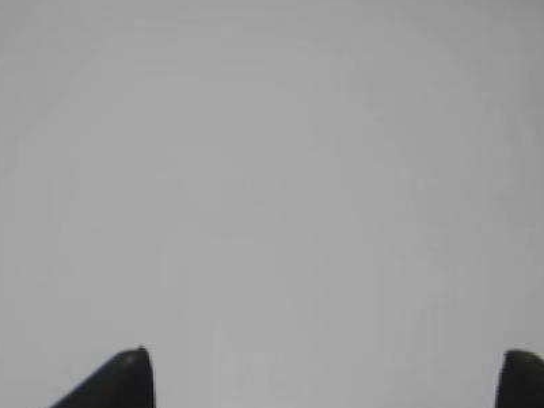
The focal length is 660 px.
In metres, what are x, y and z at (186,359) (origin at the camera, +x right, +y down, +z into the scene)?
(-0.044, 0.081, 0.345)

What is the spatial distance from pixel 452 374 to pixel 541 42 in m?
0.32

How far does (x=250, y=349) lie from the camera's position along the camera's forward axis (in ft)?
1.14

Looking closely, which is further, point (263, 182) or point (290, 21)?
point (290, 21)

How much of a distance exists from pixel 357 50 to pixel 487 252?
207 mm

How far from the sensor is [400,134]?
0.46 metres

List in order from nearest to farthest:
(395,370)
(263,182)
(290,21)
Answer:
(395,370), (263,182), (290,21)

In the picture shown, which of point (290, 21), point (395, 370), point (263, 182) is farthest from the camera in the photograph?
point (290, 21)

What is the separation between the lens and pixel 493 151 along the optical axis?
452 millimetres

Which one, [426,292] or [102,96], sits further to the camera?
[102,96]

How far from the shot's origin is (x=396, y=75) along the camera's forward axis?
1.654 ft

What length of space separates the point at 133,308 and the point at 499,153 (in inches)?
10.35

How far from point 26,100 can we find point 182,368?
0.25 meters

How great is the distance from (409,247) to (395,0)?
0.27 metres

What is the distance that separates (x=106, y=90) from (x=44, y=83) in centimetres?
4.6

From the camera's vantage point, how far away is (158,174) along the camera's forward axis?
1.429ft

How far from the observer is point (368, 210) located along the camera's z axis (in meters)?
0.41

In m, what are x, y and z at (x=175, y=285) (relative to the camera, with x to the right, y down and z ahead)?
(-0.054, 0.046, 0.377)

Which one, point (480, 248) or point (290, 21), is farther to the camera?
point (290, 21)

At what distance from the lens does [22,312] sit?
367mm

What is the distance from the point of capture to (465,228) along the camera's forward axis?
409mm

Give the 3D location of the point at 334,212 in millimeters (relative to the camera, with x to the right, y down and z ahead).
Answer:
(39, 5, 413)

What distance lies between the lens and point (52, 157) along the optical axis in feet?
1.47
